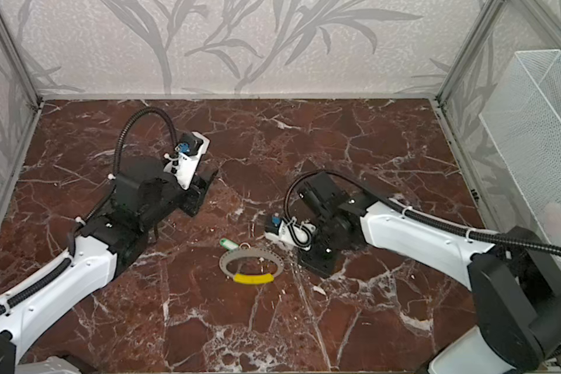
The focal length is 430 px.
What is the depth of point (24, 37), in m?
1.11
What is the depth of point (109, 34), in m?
1.12
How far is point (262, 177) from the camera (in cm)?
106.9
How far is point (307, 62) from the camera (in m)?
1.20
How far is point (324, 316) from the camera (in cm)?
85.4
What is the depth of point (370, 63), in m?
1.20
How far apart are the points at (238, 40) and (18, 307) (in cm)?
84.5
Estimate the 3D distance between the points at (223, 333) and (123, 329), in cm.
19.6
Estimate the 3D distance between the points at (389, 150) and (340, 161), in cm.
14.1
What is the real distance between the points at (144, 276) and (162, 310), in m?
0.08
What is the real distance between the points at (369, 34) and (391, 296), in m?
0.65
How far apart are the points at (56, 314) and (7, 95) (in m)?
0.81
